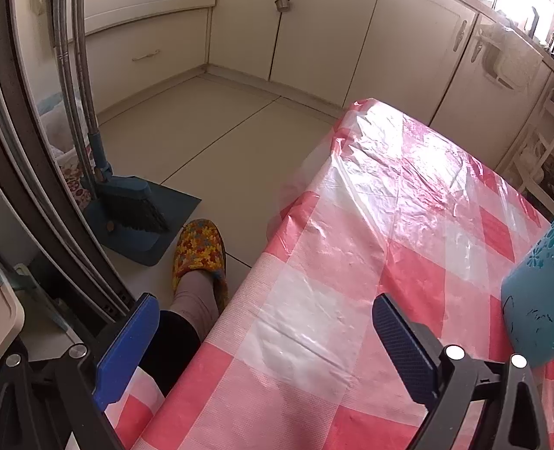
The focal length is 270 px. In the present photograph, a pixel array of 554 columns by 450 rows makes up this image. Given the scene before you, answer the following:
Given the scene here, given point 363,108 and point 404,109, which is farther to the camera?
point 404,109

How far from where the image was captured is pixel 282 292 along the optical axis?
132 mm

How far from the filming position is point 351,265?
15.0cm

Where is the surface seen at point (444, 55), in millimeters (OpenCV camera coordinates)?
(626, -614, 683)

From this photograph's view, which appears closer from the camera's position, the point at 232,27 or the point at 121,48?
the point at 121,48

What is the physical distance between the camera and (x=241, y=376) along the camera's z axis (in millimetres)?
102

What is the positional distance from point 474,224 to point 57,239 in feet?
1.48

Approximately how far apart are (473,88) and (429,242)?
972mm

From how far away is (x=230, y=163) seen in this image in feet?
2.73

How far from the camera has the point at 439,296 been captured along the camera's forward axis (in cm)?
15.0

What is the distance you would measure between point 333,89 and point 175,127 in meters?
0.67

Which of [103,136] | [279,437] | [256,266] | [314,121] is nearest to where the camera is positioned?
[279,437]

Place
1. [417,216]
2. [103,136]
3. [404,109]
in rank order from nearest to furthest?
[417,216] → [103,136] → [404,109]

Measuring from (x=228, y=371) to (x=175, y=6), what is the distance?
1194mm

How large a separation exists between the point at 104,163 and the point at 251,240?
0.40 meters

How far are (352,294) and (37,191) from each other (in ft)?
0.94

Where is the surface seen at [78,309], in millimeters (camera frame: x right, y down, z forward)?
(-419, 182, 427)

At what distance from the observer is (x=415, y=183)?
0.22 metres

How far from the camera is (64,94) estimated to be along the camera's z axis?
0.825ft

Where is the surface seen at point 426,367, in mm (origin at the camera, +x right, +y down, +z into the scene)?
(47, 44, 65)

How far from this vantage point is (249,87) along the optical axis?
1.19 meters

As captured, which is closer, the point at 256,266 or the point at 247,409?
the point at 247,409

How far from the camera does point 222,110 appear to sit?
1.02 meters
